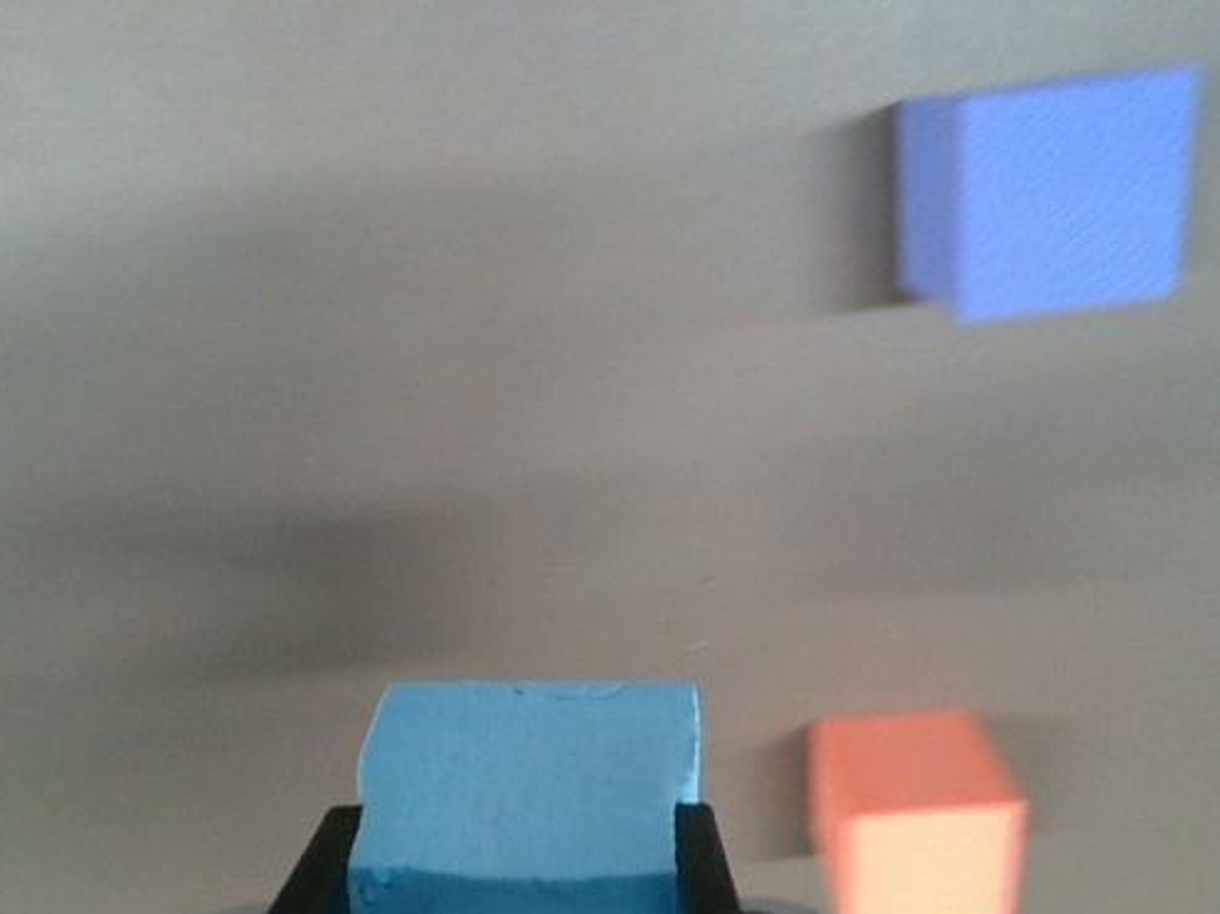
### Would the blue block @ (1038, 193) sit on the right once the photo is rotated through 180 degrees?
no

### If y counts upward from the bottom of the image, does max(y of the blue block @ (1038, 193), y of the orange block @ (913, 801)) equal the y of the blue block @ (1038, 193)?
yes

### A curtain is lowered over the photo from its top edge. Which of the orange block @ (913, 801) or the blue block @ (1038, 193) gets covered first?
the blue block

